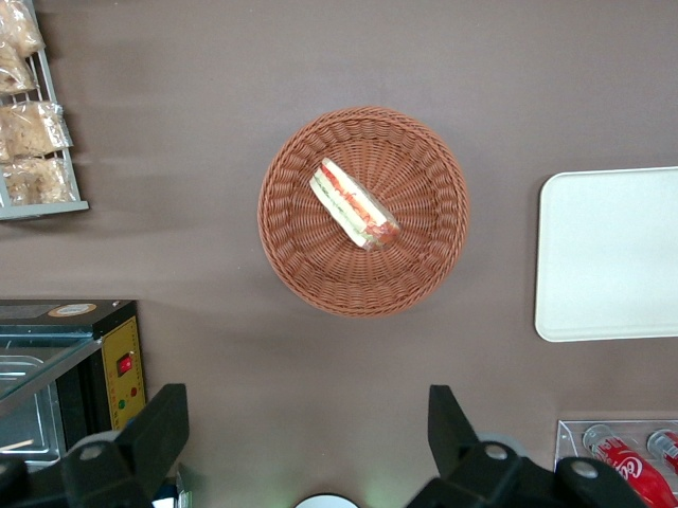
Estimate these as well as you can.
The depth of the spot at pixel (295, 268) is 60.9 cm.
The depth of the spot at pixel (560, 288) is 64.2 cm.
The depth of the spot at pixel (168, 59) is 58.9 cm.
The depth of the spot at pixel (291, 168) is 58.3 cm.
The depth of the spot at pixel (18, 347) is 55.8 cm.
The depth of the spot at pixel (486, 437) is 70.1 cm.
